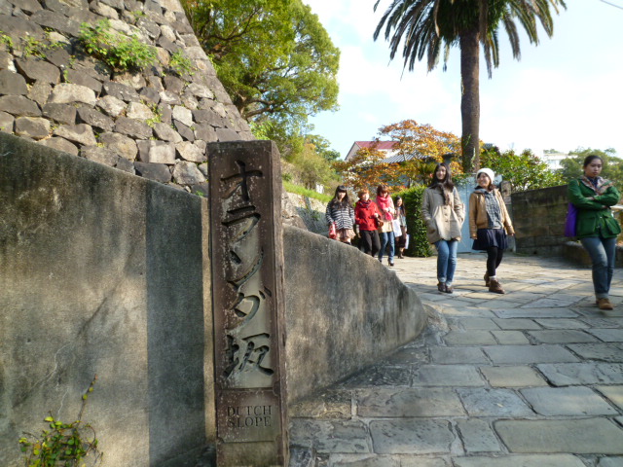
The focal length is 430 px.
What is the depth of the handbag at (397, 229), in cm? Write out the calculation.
Edges: (395, 219), (398, 237)
True span ≈ 37.7 cm
Span in pixels = √((398 - 395)² + (237 - 219)²) = 18 px
Depth = focal length × true span / span in pixels = 430 × 37.7 / 18 = 900.6 cm
